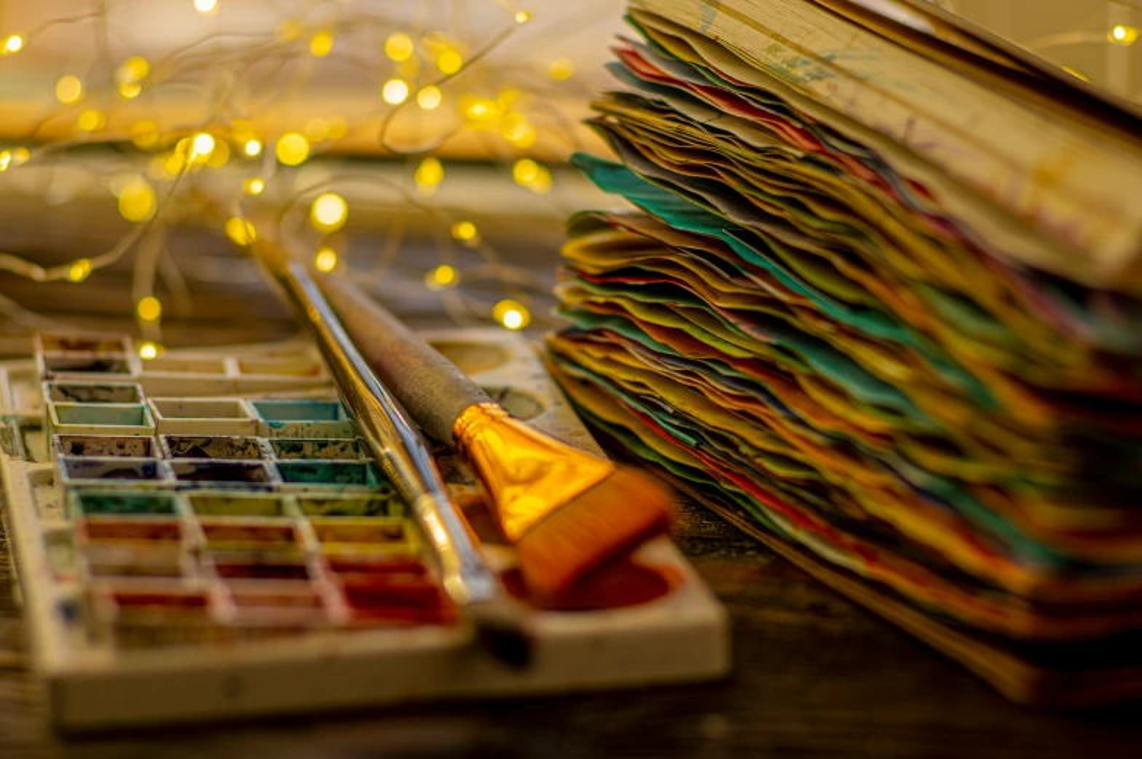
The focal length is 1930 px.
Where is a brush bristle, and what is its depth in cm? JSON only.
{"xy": [593, 531], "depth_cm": 30.7}
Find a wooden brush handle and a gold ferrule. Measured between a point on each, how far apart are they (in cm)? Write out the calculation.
Wooden brush handle: pixel (404, 360), depth ≈ 37.7 cm
Gold ferrule: pixel (523, 466), depth ≈ 33.4 cm
Gap across the image ≈ 3.1 cm
Depth gap = 37.7 - 33.4 = 4.3 cm
Distance = √(gap across the image² + depth gap²) = √(3.1² + 4.3²) = 5.3 cm
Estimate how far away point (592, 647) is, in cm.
29.6
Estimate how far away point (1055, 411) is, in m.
0.276
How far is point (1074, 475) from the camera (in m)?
0.279
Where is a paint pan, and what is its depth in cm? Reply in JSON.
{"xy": [331, 474], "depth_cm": 34.8}
